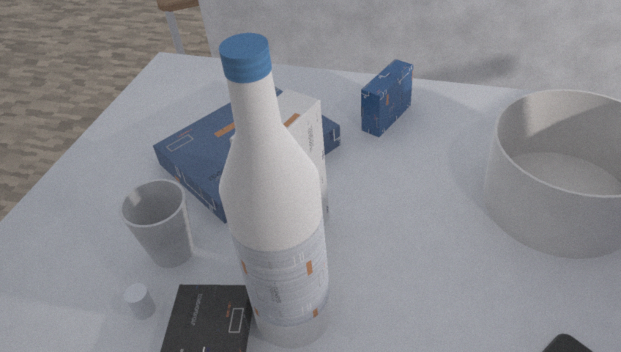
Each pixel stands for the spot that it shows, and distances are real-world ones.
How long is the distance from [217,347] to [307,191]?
191 mm

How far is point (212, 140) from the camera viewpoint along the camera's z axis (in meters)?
0.673

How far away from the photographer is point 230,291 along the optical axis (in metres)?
0.512

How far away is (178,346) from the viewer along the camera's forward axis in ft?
1.554

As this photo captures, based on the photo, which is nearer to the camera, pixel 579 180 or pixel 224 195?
pixel 224 195

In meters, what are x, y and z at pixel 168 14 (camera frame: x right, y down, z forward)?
(-0.467, -0.532, 1.719)

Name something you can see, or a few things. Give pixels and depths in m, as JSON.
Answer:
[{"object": "box", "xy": [386, 97], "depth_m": 0.673}, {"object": "bottle", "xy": [272, 204], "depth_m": 0.362}, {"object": "cap", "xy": [140, 301], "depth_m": 0.510}, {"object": "cup", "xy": [154, 208], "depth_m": 0.576}]

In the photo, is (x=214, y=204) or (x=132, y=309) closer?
(x=132, y=309)

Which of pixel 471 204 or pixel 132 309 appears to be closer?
pixel 132 309

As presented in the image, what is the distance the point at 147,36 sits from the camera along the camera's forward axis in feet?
8.223

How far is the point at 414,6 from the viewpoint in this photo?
0.911 metres

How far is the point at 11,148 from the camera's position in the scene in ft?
6.428

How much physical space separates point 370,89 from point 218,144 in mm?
207

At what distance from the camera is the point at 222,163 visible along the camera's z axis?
0.639 m

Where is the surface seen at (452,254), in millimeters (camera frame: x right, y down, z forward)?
(153, 84, 558)

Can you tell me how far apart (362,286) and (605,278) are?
242mm

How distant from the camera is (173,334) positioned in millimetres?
483

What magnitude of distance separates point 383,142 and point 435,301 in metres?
0.246
